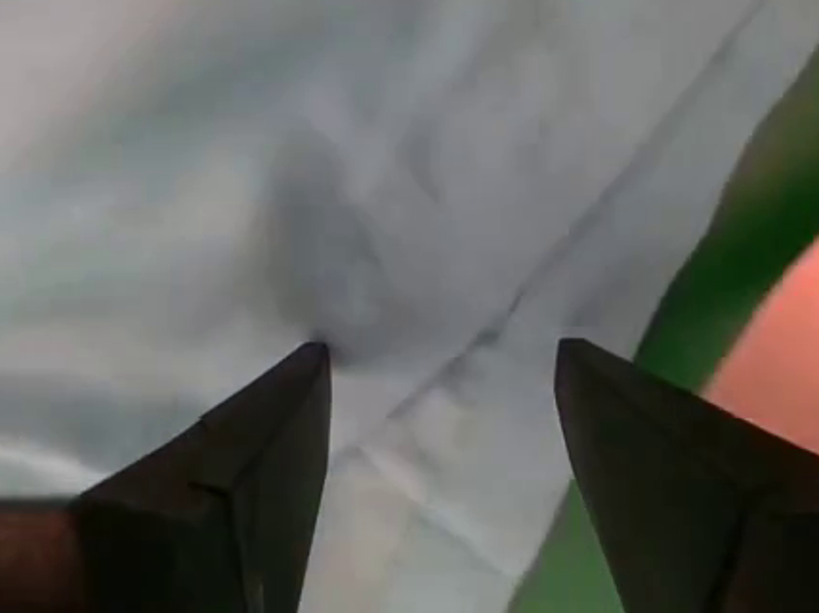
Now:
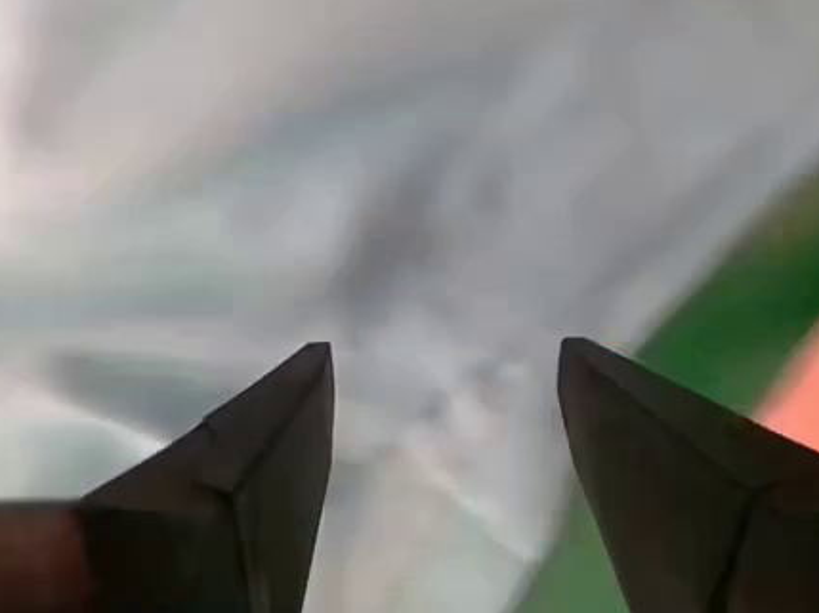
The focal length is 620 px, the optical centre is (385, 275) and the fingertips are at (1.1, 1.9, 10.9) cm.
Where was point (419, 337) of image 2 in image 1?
[374, 334]
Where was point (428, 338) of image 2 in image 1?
[383, 337]
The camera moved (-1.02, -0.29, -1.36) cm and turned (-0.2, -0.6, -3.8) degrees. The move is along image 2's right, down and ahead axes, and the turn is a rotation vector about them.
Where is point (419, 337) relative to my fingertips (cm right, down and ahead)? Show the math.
Match in image 1: (374, 334)
Lens distortion: small
Corrected for the turn = (374, 334) rotated by (0.2, 0.6, 3.8) degrees = (377, 331)
Parallax in x = 377 - 419 = -42 px
Pixels from centre = 377 - 385 = -8 px
Depth = (focal length * move right - pixels from centre * move ahead) / parallax = (620 * (-1.02) - (-8) * (-1.36)) / (-42) = (-632.4 - 10.88) / (-42) = -643.28 / (-42) = 15.3 cm
Right of the camera = (x - centre x) * depth / focal length = (419 - 385) * 15.3 / 620 = 0.8 cm
Down from the camera = (y - centre y) * depth / focal length = (337 - 275) * 15.3 / 620 = 1.5 cm
From the fingertips = (right, down, depth) - fingertips = (0.8, 1.5, 15.3) - (1.1, 1.9, 10.9) = (-0.3, -0.4, 4.4) cm
If I closed now, would that point be between the fingertips? no
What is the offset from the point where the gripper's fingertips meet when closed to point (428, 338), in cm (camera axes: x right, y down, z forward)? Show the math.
Match in image 1: (383, 337)
Lens distortion: small
Corrected for the turn = (383, 337) rotated by (0.2, 0.6, 3.8) degrees = (385, 335)
Parallax in x = 385 - 428 = -43 px
Pixels from centre = 385 - 385 = 0 px
Depth = (focal length * move right - pixels from centre * move ahead) / parallax = (620 * (-1.02) - 0 * (-1.36)) / (-43) = (-632.4 - 0) / (-43) = -632.4 / (-43) = 14.7 cm
Right of the camera = (x - centre x) * depth / focal length = (428 - 385) * 14.7 / 620 = 1.0 cm
Down from the camera = (y - centre y) * depth / focal length = (338 - 275) * 14.7 / 620 = 1.5 cm
From the fingertips = (right, down, depth) - fingertips = (1.0, 1.5, 14.7) - (1.1, 1.9, 10.9) = (-0.1, -0.4, 3.8) cm
If I closed now, would that point be between the fingertips? no
